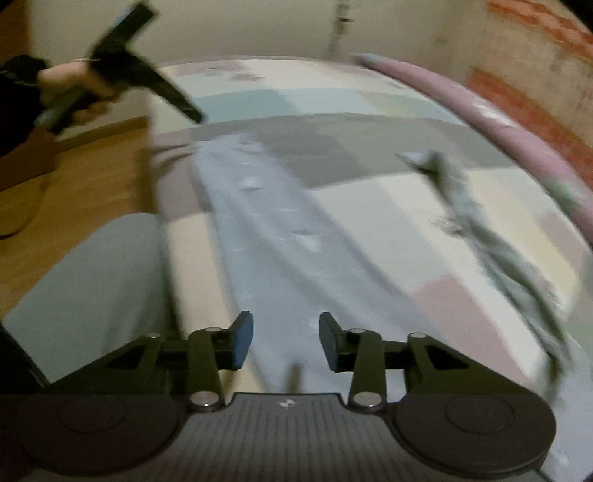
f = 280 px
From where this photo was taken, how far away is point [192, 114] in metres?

0.284 m

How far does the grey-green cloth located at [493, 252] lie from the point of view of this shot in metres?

0.300 m

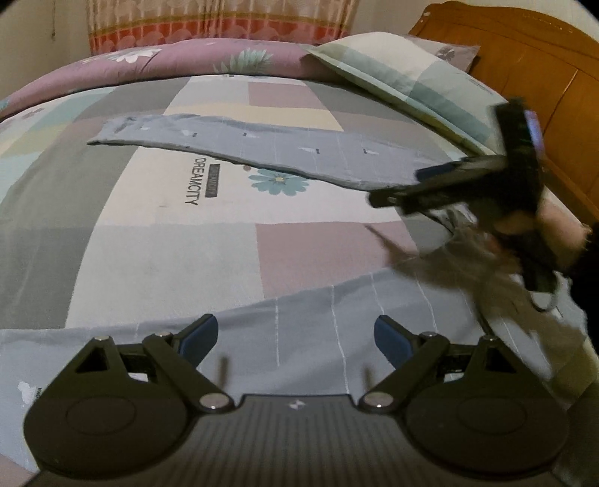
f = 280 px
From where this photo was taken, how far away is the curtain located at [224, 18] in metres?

1.583 m

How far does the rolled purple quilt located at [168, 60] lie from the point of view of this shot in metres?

0.634 m

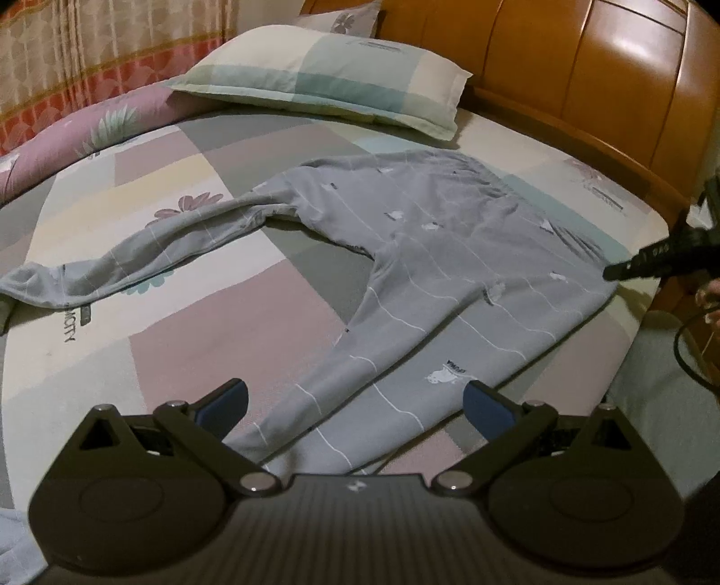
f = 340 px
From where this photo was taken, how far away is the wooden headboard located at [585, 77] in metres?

0.516 m

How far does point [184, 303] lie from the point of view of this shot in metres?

0.280 m

